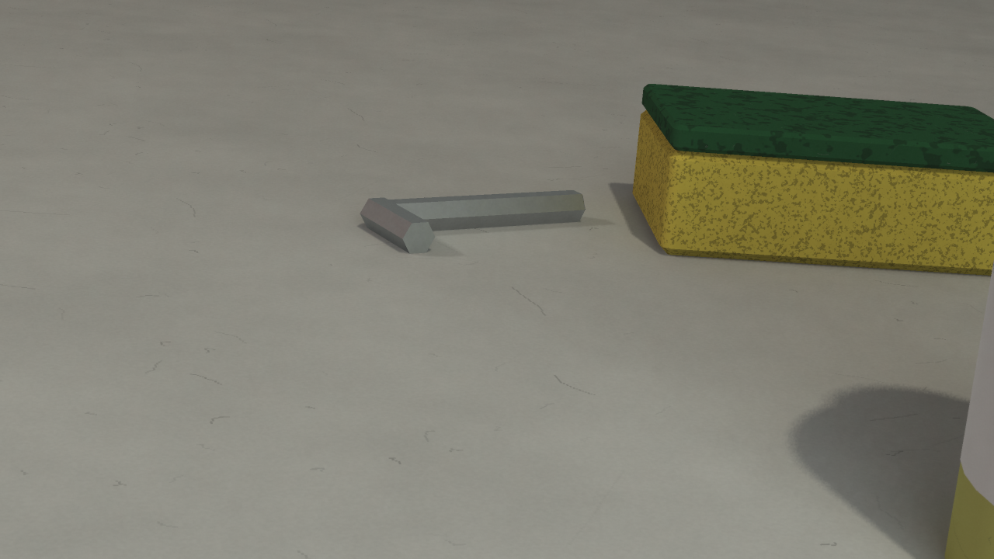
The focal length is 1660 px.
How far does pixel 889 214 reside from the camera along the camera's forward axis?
0.386 meters

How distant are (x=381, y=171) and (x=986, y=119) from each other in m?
0.158

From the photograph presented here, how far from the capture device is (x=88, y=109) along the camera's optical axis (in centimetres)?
49.7

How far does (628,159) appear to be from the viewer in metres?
0.489

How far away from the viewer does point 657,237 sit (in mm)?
392

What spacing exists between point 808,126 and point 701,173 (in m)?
0.030

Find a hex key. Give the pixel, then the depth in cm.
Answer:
[466,214], 39.4 cm

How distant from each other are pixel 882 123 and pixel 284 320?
164 millimetres

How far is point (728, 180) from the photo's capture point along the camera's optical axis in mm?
382

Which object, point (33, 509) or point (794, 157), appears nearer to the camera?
point (33, 509)

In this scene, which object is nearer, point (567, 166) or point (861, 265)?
point (861, 265)

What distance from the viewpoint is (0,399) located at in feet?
0.882

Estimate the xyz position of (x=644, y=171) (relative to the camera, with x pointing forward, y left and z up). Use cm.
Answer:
(42.0, -3.7, 2.7)

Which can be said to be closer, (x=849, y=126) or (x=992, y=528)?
(x=992, y=528)

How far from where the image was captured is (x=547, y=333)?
32.4 cm

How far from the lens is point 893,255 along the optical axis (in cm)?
38.9

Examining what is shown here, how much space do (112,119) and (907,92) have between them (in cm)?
32.3

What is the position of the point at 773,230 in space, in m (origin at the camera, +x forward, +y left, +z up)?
(0.386, -0.064, 0.011)
